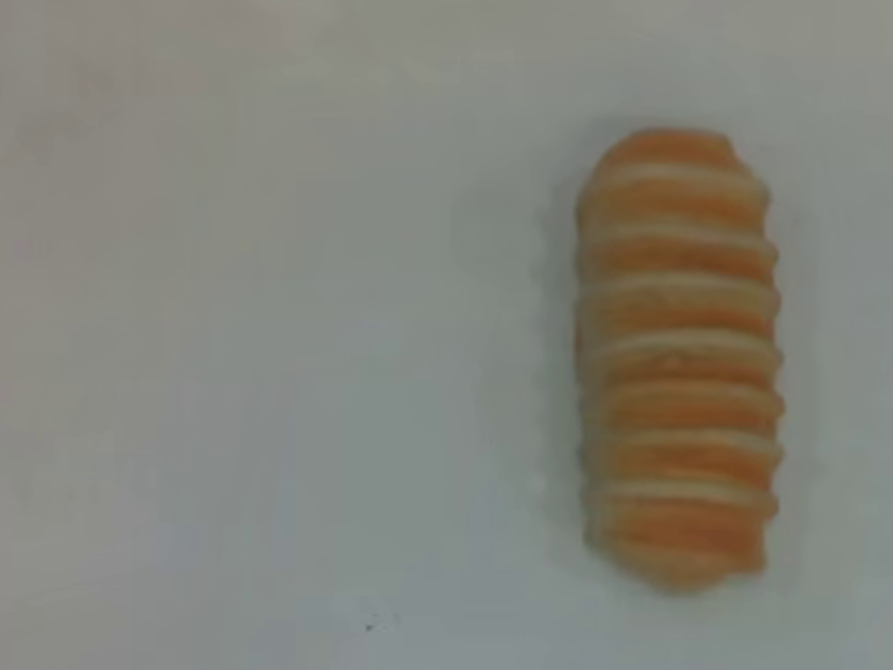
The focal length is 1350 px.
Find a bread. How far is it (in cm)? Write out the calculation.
Position in the image: (677, 356)
Opposite edges: (673, 128), (683, 590)
Size in the image = sqrt((683 - 673)^2 + (590 - 128)^2) = 462 px
Real size ≈ 14.8 cm
Distance from the camera = focal length * real size / size in the image = 1350 * 14.8 / 462 = 43.2 cm
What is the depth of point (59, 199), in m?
0.453
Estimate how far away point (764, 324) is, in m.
0.422
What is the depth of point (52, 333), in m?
0.442
